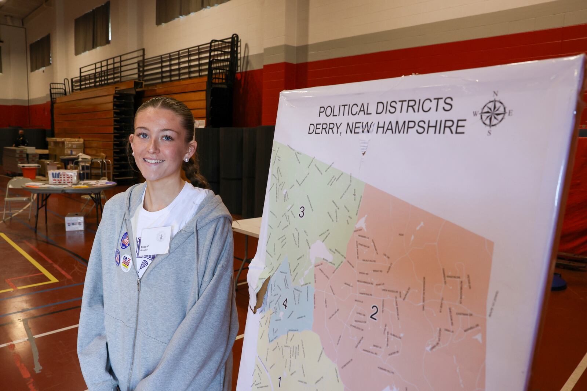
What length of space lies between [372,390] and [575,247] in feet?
17.5

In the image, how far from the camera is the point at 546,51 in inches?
200

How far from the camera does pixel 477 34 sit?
222 inches

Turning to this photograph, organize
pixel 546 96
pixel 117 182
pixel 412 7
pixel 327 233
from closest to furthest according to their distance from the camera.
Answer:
pixel 546 96
pixel 327 233
pixel 412 7
pixel 117 182

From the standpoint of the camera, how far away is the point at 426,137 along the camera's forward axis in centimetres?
99

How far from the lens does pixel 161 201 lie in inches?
60.7

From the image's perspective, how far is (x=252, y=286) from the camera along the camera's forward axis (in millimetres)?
1474

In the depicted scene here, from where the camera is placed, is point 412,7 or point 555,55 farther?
point 412,7

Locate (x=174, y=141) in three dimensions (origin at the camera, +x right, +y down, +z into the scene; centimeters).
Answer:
(-46, -21, 152)

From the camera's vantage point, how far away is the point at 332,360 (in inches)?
45.8

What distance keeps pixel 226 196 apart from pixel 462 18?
5.05 m

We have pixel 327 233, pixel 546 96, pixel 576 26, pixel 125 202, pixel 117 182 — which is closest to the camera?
pixel 546 96

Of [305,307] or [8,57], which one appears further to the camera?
[8,57]

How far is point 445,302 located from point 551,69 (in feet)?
1.79

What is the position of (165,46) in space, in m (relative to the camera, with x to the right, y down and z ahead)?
(-3.63, -4.22, 11.09)

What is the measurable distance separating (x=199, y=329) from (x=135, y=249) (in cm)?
39

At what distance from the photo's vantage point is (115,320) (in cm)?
146

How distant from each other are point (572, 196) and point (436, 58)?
108 inches

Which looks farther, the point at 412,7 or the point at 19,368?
the point at 412,7

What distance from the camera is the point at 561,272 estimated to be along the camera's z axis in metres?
4.85

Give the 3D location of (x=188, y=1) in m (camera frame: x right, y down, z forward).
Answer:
(-2.72, -5.00, 10.08)

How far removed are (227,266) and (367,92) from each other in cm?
78

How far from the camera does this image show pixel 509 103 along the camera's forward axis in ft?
2.78
